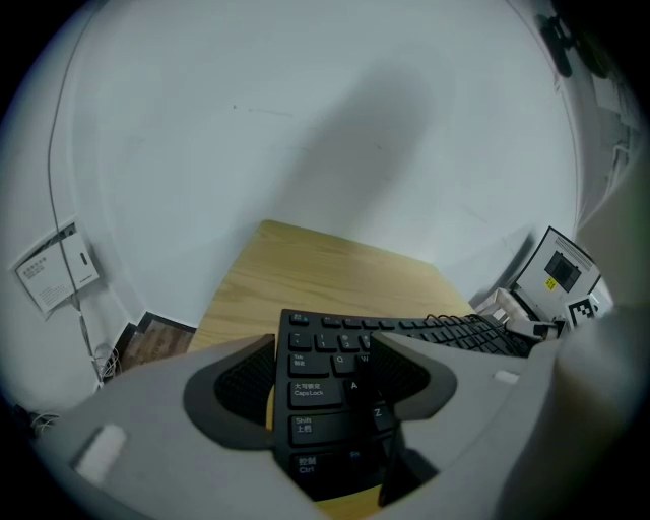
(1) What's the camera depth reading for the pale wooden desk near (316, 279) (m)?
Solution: about 0.230 m
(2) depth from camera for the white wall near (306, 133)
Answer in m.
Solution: about 0.248 m
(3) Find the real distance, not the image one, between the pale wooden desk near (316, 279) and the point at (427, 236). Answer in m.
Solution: about 0.386 m
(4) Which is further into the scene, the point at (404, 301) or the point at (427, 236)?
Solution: the point at (427, 236)
